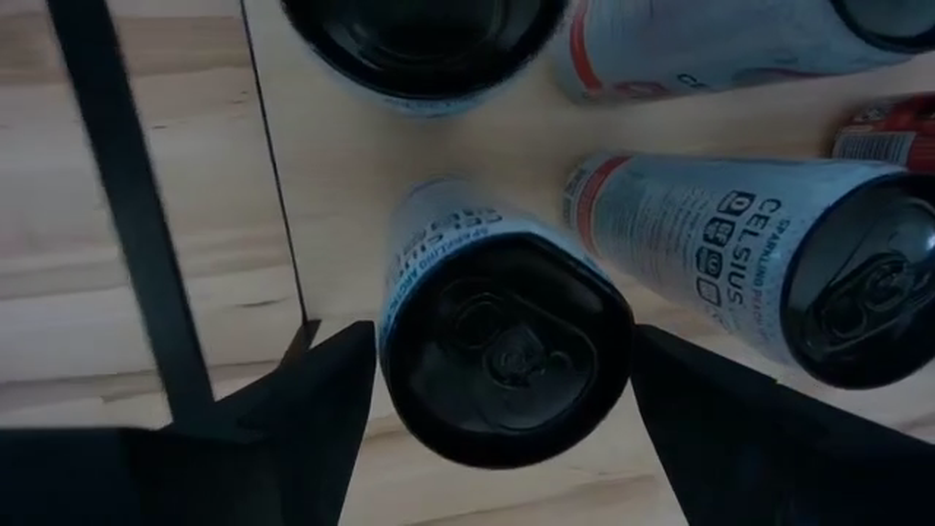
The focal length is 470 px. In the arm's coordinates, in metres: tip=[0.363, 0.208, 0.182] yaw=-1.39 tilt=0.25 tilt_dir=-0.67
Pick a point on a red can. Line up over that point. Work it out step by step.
Red can: at (887, 133)
Going straight down, the gripper lands at: (514, 350)
Gap right in the picture ≈ 0.230 m
Gap up in the picture ≈ 0.062 m
Picture right, in the arm's axes = (cos(yaw), sin(yaw)) = (cos(-1.39), sin(-1.39)) = (0.180, -0.984)
Picture up, in the arm's axes = (-sin(yaw), cos(yaw)) = (0.984, 0.180)
Move = gap right * picture right + gap up * picture up = 0.230 * (0.180, -0.984) + 0.062 * (0.984, 0.180) = (0.102, -0.215) m
New position = tip + move = (0.363, 0.208) + (0.102, -0.215) = (0.465, -0.007) m
Distance to move = sqrt(0.102^2 + (-0.215)^2) = 0.238 m
Lined up before moving (within 0.02 m)? 0.238 >= 0.02, so no
